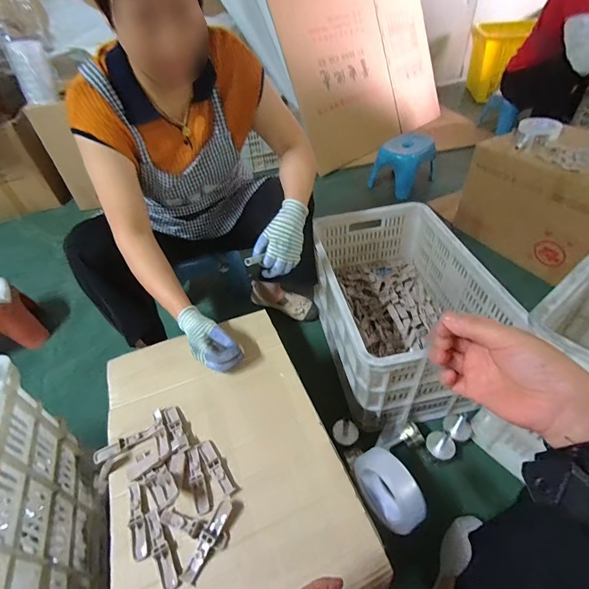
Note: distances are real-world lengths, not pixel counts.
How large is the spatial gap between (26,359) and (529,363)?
4.475 feet

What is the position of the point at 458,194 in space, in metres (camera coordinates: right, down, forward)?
(0.686, -0.419, 1.432)

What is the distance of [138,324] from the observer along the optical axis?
2.681ft

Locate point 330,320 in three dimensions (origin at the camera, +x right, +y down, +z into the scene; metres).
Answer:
(0.102, 0.074, 0.954)

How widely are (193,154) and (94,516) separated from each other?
824 mm

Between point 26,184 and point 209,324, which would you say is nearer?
point 209,324

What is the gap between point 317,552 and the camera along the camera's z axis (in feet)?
1.482

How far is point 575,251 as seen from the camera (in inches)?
42.63

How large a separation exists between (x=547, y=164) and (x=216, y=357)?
1171 mm

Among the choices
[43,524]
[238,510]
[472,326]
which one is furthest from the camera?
[43,524]

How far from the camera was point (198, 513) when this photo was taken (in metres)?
0.487

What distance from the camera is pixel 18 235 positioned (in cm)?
168.2

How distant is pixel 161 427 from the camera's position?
57.4 cm

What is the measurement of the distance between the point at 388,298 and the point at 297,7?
59.55 inches

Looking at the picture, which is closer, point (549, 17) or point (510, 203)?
point (510, 203)

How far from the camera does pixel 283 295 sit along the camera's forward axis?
113.8 centimetres

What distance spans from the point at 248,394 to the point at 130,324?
366mm

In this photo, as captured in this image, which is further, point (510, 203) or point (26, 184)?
point (26, 184)

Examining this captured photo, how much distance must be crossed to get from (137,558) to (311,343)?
0.689 metres

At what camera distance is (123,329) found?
2.649 feet

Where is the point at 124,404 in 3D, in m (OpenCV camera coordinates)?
(-0.314, 0.203, 0.621)

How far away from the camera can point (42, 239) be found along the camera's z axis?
1.609m

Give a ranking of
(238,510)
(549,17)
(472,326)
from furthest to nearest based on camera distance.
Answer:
(549,17), (238,510), (472,326)
